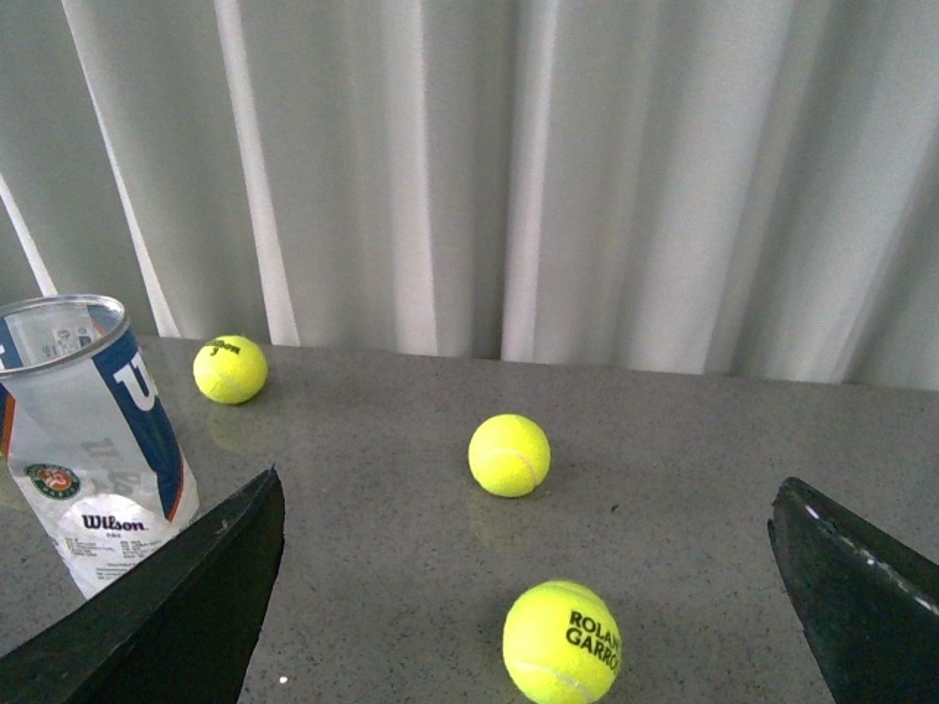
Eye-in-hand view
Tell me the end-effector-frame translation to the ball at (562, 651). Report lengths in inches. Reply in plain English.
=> Getting the fingertips onto the ball at (562, 651) requires moving 1.6 inches right, 8.8 inches down and 4.6 inches forward.
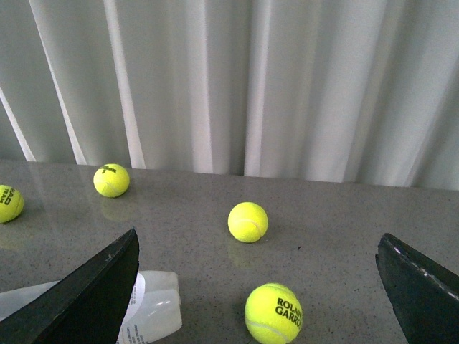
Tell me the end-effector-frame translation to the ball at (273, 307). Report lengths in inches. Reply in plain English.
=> Getting the fingertips onto the ball at (273, 307) requires moving 1.6 inches right, 8.6 inches down and 4.9 inches forward.
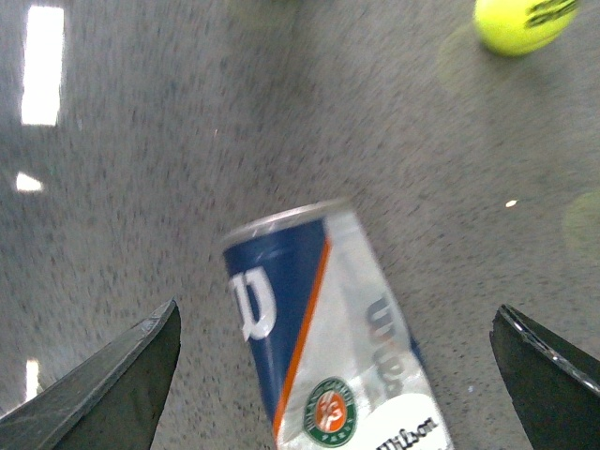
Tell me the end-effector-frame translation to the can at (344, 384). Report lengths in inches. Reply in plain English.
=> Getting the fingertips onto the can at (344, 384) requires moving 0.5 inches right, 2.9 inches down and 1.3 inches forward.
